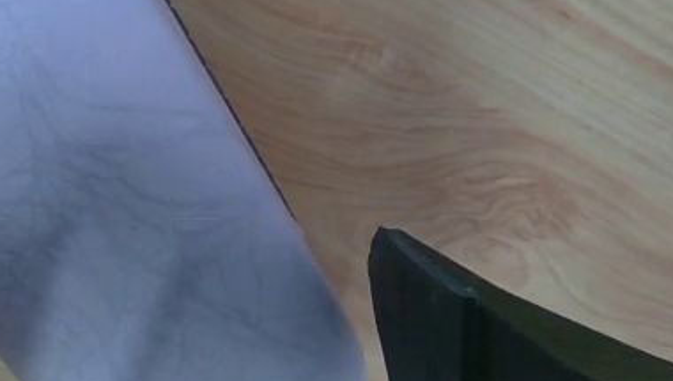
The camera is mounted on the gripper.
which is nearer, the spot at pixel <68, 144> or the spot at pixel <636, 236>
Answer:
spot at pixel <68, 144>
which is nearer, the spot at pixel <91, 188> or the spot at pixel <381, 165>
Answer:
spot at pixel <91, 188>
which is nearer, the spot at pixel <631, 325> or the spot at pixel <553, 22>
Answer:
spot at pixel <553, 22>
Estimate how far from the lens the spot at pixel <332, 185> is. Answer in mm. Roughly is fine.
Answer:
173
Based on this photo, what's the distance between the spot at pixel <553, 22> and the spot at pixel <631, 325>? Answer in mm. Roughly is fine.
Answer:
77
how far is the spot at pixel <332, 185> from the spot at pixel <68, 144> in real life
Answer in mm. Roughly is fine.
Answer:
68
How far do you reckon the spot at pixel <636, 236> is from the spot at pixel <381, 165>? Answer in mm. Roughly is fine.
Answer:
65
